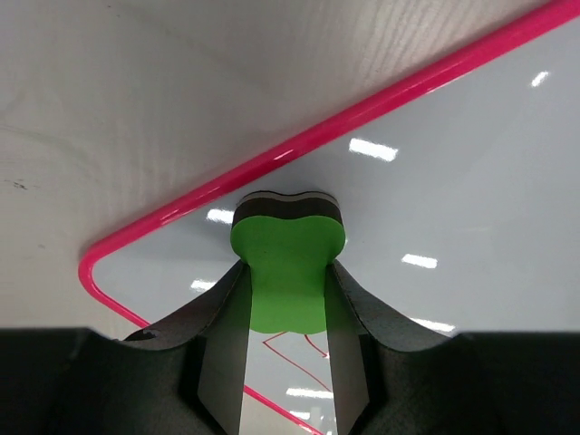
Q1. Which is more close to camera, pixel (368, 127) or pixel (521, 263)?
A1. pixel (368, 127)

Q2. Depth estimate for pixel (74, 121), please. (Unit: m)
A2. 0.122

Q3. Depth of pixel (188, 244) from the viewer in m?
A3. 0.160

